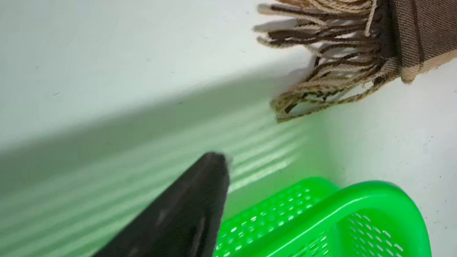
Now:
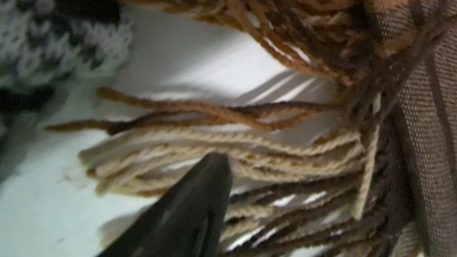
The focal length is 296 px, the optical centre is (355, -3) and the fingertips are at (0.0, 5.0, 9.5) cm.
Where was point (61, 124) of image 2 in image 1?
out of view
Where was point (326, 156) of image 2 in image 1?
[352, 3]
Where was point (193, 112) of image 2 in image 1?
out of view
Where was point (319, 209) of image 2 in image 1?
[348, 29]
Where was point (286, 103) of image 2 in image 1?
out of view
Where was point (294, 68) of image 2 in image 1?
out of view
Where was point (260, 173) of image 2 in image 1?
[321, 5]
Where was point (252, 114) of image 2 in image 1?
out of view
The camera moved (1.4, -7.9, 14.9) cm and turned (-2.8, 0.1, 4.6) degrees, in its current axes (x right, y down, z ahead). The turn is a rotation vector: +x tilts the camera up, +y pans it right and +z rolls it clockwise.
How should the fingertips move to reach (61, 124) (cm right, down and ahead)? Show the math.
Same point in image 1: out of view, so can't triangulate
Depth by eye ~ 10.4 cm
Right of the camera ~ -10.4 cm
Down from the camera ~ 4.2 cm
From the fingertips = (right, down, depth) - fingertips = (-10.4, 4.2, 10.4) - (0.0, 5.0, 9.5) = (-10.4, -0.8, 0.9) cm
Would closing now pinch that exact spot? no
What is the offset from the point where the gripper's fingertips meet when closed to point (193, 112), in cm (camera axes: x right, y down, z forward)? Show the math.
Same point in image 1: out of view, so can't triangulate
Depth by eye ~ 11.9 cm
Right of the camera ~ -6.5 cm
Down from the camera ~ 4.3 cm
From the fingertips = (right, down, depth) - fingertips = (-6.5, 4.3, 11.9) - (0.0, 5.0, 9.5) = (-6.5, -0.7, 2.4) cm
Would closing now pinch that exact spot? no
